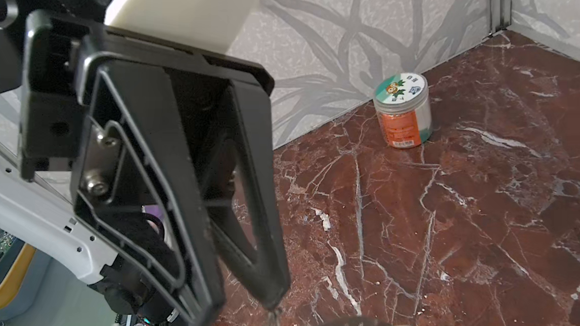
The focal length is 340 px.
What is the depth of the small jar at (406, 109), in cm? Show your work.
Real span ≈ 7.8 cm
Edge pixels: (377, 113), (429, 107)
Span in pixels = √((429 - 377)² + (113 - 107)²) = 52 px
Depth = focal length · real span / span in pixels = 340 · 7.8 / 52 = 51.0 cm
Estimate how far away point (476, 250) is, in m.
0.419
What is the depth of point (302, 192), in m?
0.605
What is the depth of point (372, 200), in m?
0.531
